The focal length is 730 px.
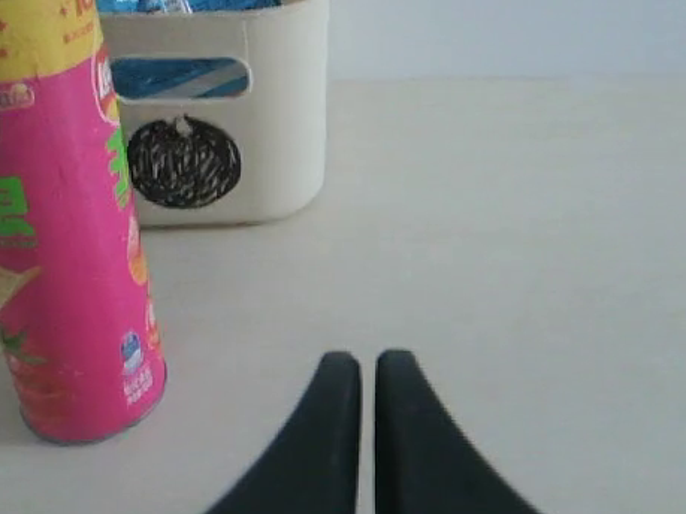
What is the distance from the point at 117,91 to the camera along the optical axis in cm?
42.5

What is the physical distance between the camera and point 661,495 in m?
0.315

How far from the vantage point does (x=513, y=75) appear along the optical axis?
0.656 meters

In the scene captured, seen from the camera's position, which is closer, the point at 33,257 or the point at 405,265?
the point at 33,257

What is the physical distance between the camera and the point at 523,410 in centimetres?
35.4

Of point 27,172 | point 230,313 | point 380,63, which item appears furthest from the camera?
point 380,63

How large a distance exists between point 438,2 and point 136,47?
12.30 inches

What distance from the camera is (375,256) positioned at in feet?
1.484

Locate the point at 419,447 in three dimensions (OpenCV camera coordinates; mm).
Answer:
(9, 22, 88)

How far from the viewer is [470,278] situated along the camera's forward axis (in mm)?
433

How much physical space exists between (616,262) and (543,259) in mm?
44

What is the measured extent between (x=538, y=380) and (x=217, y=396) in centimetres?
15.8

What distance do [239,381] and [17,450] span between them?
10.1 centimetres

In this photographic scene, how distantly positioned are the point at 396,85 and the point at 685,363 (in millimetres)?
370

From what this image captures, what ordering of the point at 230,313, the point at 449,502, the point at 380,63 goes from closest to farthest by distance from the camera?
the point at 449,502 → the point at 230,313 → the point at 380,63

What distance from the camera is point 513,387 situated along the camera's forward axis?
36.5 centimetres

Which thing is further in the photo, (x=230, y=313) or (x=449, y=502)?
(x=230, y=313)

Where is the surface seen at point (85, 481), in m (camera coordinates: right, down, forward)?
(-0.110, 0.096, 0.331)

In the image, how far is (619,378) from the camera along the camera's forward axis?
36.7cm

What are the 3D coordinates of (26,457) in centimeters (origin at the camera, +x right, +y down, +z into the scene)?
(-14.0, 8.8, 34.3)

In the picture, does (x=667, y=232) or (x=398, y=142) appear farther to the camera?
(x=398, y=142)

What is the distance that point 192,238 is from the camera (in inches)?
18.68

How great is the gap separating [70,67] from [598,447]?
0.883ft
